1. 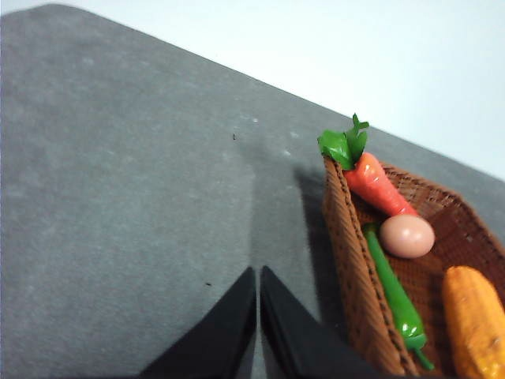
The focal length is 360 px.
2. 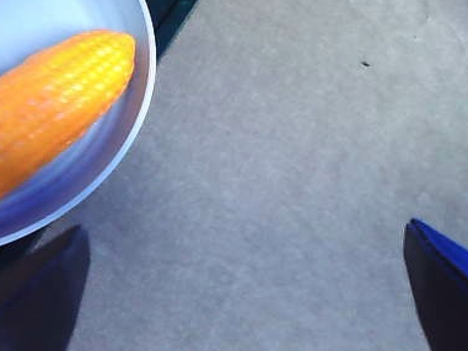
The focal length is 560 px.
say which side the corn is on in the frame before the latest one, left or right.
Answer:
right
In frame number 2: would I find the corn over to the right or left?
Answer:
left
